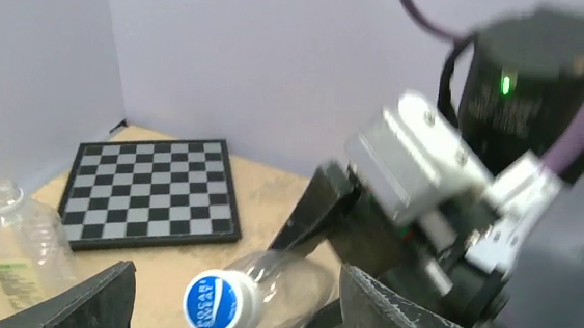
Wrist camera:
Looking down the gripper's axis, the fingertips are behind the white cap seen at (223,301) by 0.5 centimetres.
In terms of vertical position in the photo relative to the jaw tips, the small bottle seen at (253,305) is further down.
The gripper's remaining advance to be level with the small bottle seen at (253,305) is 1.0 centimetres.
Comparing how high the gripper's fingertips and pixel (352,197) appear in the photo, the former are lower.
